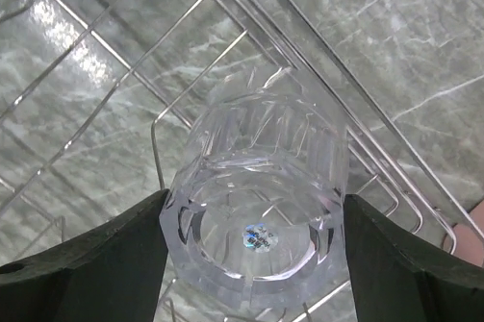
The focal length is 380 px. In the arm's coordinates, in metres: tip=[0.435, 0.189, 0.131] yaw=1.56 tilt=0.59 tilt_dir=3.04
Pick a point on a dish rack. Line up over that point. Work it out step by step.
Dish rack: at (238, 16)
Spot straight below the gripper: (256, 200)
Offset right in the picture ≈ -0.009 m
Offset up in the picture ≈ 0.075 m
Picture right, in the arm's axes = (cos(yaw), sin(yaw)) = (cos(1.56), sin(1.56)) = (0.011, 1.000)
Picture up, in the arm's axes = (-sin(yaw), cos(yaw)) = (-1.000, 0.011)
Move = offset right · picture right + offset up · picture up = -0.009 · (0.011, 1.000) + 0.075 · (-1.000, 0.011) = (-0.075, -0.008) m
Goal = tip + move = (0.435, 0.189) + (-0.075, -0.008) = (0.360, 0.181) m
Distance to move = √((-0.075)² + (-0.008)²) = 0.075 m
Lined up to begin with (within 0.02 m)? 0.075 ≥ 0.02, so no
